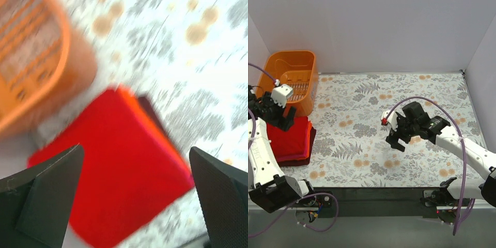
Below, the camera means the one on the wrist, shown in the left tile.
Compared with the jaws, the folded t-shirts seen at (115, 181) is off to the left.
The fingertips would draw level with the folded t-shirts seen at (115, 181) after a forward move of 0.066 m.
